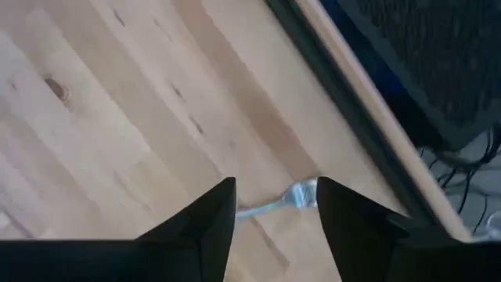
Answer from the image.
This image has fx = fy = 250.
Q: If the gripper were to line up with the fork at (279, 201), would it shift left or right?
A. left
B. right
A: B. right
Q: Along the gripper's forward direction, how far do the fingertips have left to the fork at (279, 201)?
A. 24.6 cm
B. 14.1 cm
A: B. 14.1 cm
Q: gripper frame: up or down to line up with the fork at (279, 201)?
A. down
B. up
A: A. down
